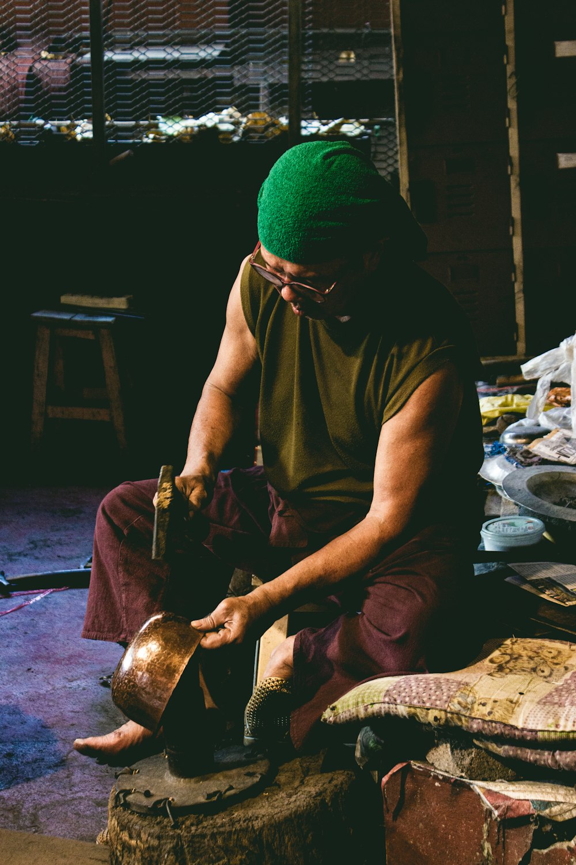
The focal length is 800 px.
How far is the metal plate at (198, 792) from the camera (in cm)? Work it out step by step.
Opposite edges: (114, 795), (271, 776)
True size ~ 39.9 cm
Apparent size = sqrt((271 - 114)**2 + (795 - 776)**2) = 158 px
Distance from the camera = focal length * true size / apparent size = 800 * 39.9 / 158 = 202.0 cm
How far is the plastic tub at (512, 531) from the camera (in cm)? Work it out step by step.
Opposite edges: (481, 538), (544, 524)
True size ~ 23.6 cm
Apparent size = sqrt((544 - 481)**2 + (538 - 524)**2) = 65 px
Distance from the camera = focal length * true size / apparent size = 800 * 23.6 / 65 = 290.5 cm
